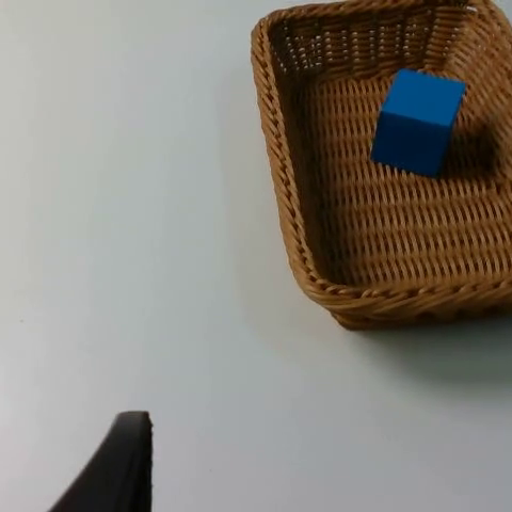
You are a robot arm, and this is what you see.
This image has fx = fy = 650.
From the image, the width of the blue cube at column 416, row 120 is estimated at 2.0 inches.
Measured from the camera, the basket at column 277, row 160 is 17.5 inches away.
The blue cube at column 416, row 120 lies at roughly 18.0 inches from the camera.
